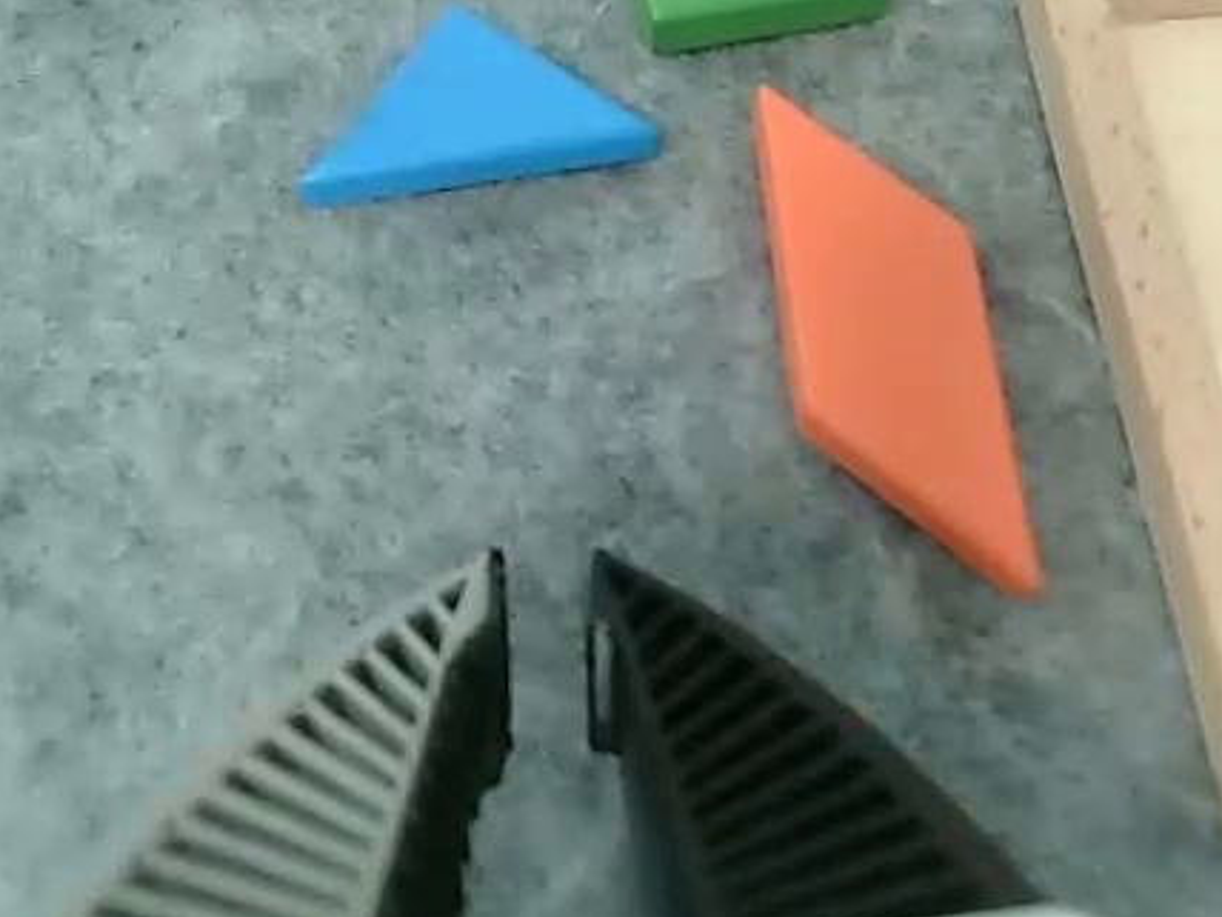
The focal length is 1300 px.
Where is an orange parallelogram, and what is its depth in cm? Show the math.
Position in the image: (892, 338)
Opposite edges: (786, 363), (990, 322)
Span in the image = sqrt((990 - 786)**2 + (363 - 322)**2) = 208 px
True span ~ 2.5 cm
Depth = focal length * true span / span in the image = 1300 * 2.5 / 208 = 15.6 cm
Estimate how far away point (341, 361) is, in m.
0.158
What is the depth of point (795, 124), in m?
0.163
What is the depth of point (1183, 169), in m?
0.168
